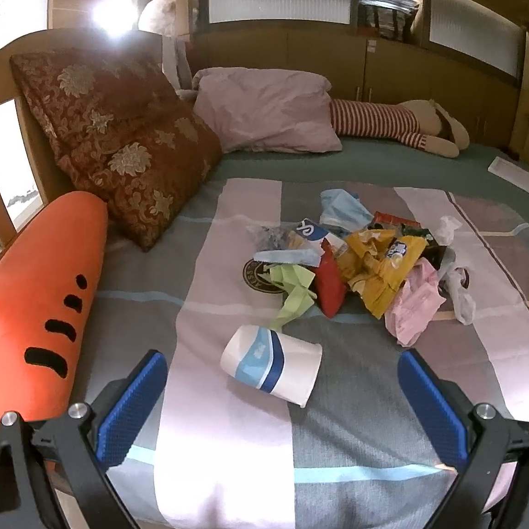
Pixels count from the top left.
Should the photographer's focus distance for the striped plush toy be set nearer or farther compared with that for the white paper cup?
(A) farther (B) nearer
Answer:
(A) farther
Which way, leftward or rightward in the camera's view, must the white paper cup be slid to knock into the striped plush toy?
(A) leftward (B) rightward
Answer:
(B) rightward
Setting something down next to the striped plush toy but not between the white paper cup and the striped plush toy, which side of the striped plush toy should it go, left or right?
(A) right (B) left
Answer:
(A) right
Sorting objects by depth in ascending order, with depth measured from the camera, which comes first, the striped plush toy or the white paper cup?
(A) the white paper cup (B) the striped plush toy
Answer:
(A) the white paper cup
